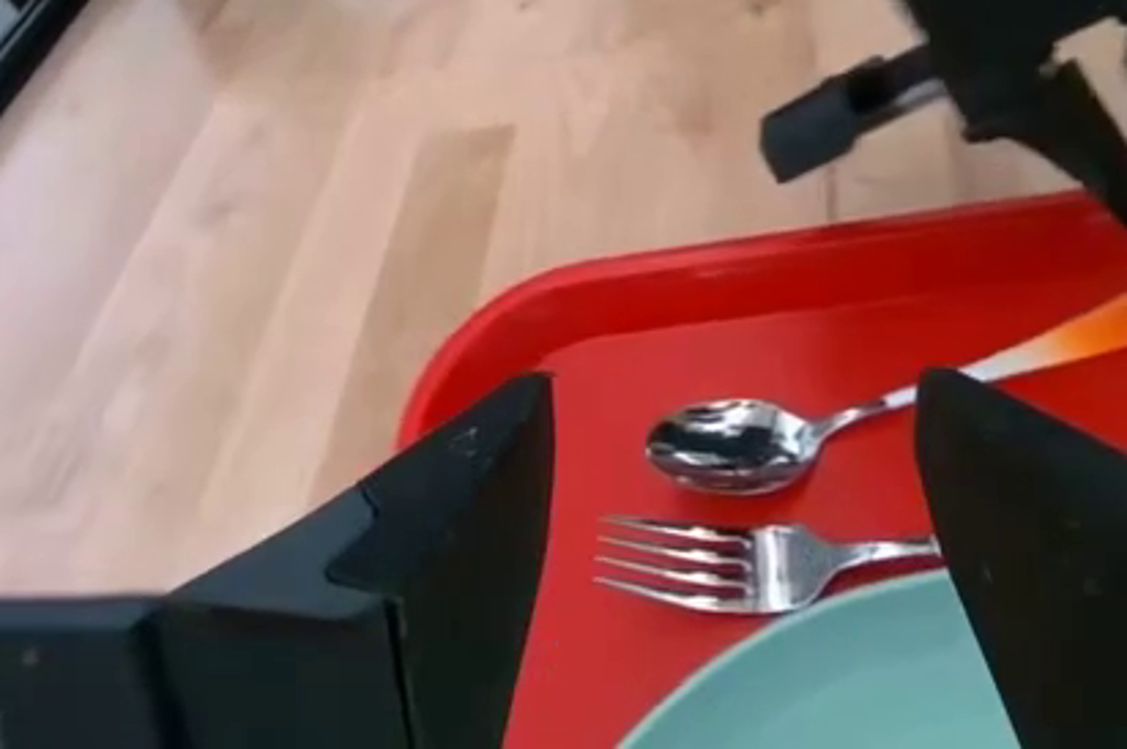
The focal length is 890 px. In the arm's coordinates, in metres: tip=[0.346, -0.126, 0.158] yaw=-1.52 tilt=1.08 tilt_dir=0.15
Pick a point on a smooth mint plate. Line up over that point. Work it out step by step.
Smooth mint plate: pixel (868, 682)
Where the gripper would land: (806, 728)
Offset right in the picture ~ 0.017 m
Offset up in the picture ~ 0.010 m
Picture right, in the arm's axes = (cos(yaw), sin(yaw)) = (cos(-1.52), sin(-1.52)) = (0.051, -0.999)
Picture up, in the arm's axes = (-sin(yaw), cos(yaw)) = (0.999, 0.051)
Move = offset right * picture right + offset up * picture up = 0.017 * (0.051, -0.999) + 0.010 * (0.999, 0.051) = (0.011, -0.016) m
Target = tip + move = (0.346, -0.126) + (0.011, -0.016) = (0.357, -0.142) m
Length of the move = sqrt(0.011**2 + (-0.016)**2) = 0.019 m
Lined up to begin with (within 0.02 m)? 0.019 < 0.02, so yes
